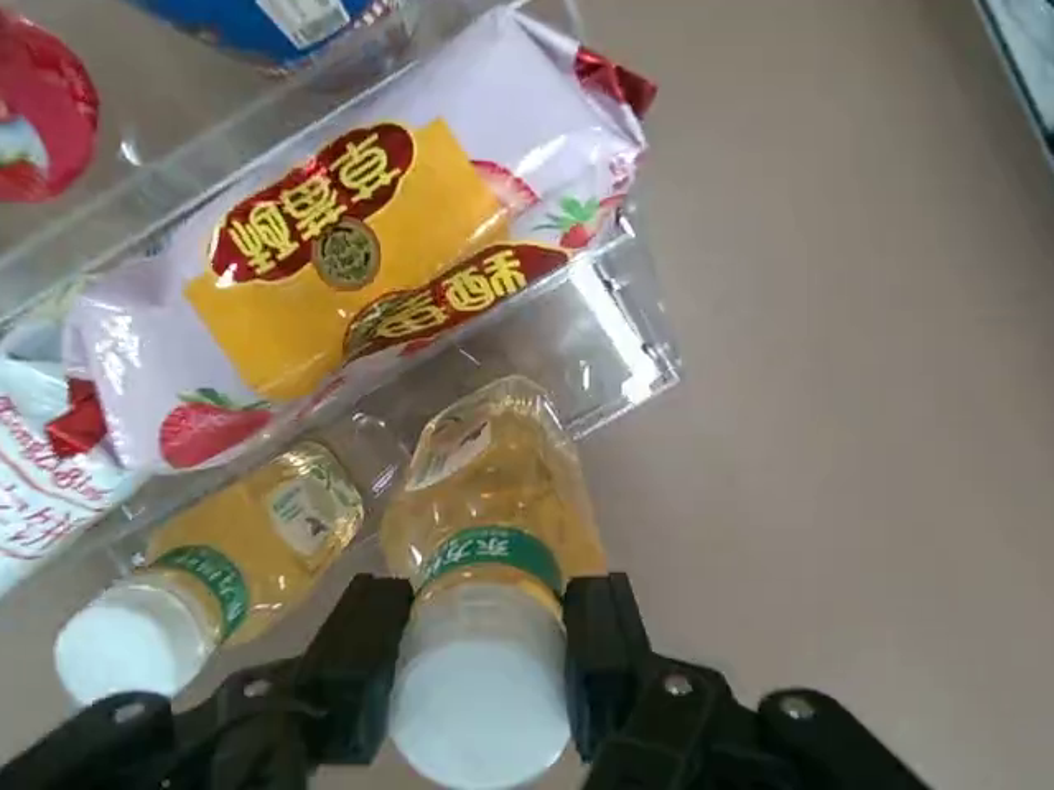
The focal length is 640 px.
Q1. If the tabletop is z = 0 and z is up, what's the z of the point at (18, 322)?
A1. around 15.7 cm

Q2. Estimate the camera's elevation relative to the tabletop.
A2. around 34.4 cm

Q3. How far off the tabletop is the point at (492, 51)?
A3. around 16.8 cm

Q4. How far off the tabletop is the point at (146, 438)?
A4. around 17.8 cm

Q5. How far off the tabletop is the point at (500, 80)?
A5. around 17.1 cm

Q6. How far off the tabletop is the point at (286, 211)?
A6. around 17.3 cm

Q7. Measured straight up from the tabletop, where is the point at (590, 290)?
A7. around 0.0 cm

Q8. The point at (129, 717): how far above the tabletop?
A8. around 26.2 cm

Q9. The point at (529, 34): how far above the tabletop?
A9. around 16.5 cm

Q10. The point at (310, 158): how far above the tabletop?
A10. around 16.8 cm

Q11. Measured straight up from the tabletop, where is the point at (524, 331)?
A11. around 0.0 cm

